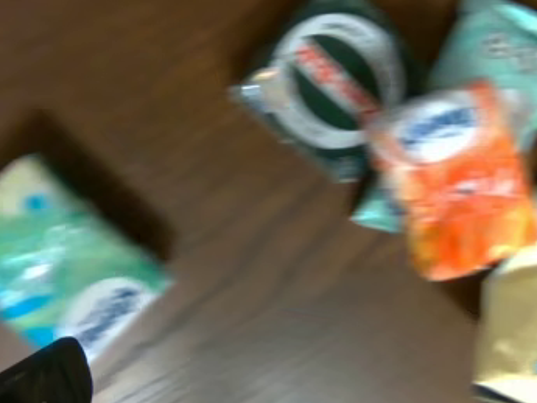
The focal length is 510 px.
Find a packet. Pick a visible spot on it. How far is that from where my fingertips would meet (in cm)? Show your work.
Where the fingertips would meet: pixel (333, 372), depth ≈ 9.5 cm
Packet: pixel (67, 282), depth ≈ 18.6 cm
Forward = object depth − fingertip depth = 18.6 − 9.5 = 9.1 cm
Right of the fingertips ≈ -9.9 cm
Down from the fingertips ≈ 0.0 cm
Straight-line distance = √(forward² + right² + down²) = √(9.1² + (-9.9)² + 0.0²) = 13.4 cm
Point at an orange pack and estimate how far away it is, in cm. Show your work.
Location: (449, 161)
Edges: (428, 95), (485, 265)
Size in pixels = √((485 − 428)² + (265 − 95)²) = 179 px
True size ≈ 7.4 cm
Depth = focal length × true size / size in pixels = 510 × 7.4 / 179 = 21.1 cm
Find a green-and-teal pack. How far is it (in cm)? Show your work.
Location: (336, 72)
Edges: (289, 142), (388, 20)
Size in pixels = √((388 − 289)² + (142 − 20)²) = 157 px
True size ≈ 6.8 cm
Depth = focal length × true size / size in pixels = 510 × 6.8 / 157 = 22.1 cm
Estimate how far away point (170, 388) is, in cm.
23.8
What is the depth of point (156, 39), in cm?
21.1
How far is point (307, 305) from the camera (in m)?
0.250
